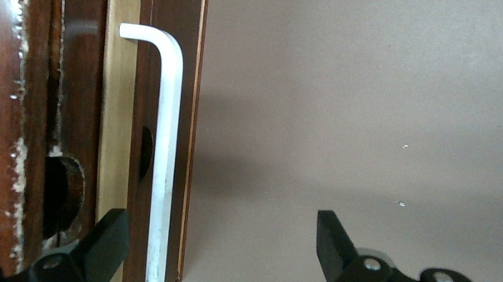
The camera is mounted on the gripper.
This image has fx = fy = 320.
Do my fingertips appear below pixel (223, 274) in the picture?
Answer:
no
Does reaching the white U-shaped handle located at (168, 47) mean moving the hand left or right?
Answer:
left
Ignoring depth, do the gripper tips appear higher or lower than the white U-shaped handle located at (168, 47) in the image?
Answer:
lower
